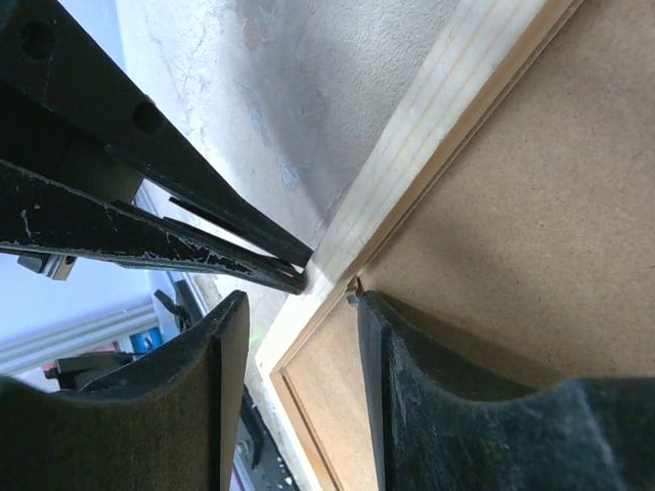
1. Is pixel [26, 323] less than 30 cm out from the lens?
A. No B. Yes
A.
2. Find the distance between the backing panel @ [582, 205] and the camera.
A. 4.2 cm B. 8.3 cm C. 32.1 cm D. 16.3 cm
B.
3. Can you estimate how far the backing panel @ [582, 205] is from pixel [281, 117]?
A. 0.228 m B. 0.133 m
B.
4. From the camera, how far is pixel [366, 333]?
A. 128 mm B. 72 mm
A.
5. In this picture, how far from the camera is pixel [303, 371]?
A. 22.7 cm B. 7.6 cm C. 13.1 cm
A.
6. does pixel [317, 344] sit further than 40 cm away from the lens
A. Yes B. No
B.
